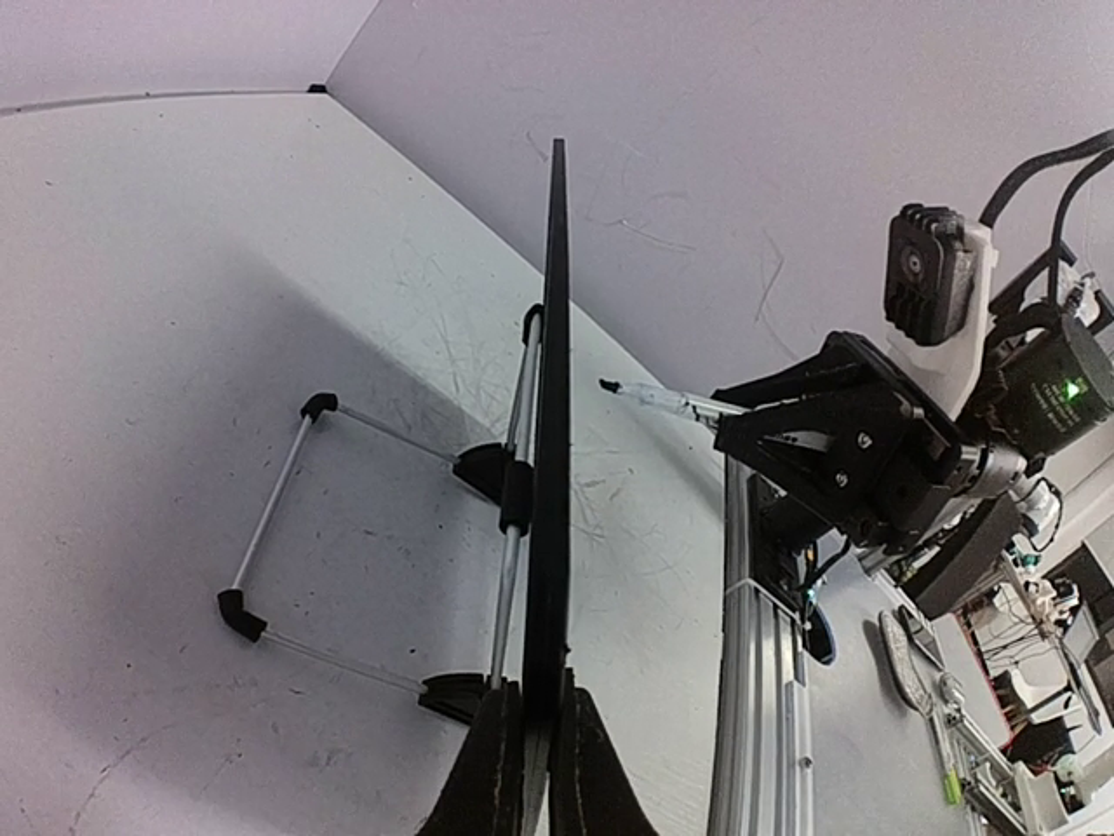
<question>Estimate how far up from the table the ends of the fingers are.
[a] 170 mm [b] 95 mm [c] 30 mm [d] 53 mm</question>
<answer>[a]</answer>
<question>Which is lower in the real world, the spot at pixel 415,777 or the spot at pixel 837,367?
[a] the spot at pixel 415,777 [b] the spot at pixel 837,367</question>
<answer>[a]</answer>
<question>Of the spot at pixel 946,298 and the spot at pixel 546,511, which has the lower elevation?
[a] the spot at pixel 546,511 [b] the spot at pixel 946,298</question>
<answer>[a]</answer>
